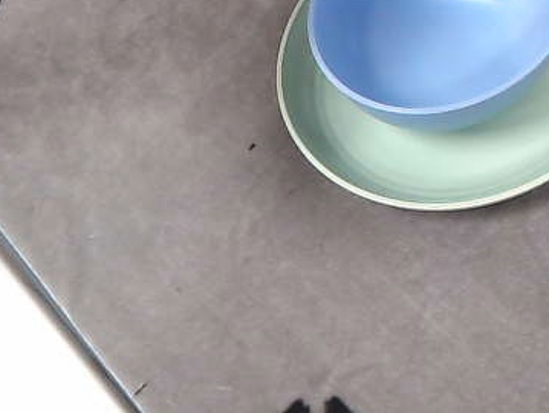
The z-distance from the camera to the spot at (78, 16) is 0.526 m.
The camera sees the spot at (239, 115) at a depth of 0.441 m.
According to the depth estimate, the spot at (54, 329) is 0.418 m from the camera.
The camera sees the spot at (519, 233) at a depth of 0.348 m.
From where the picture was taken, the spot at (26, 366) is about 0.412 m away.
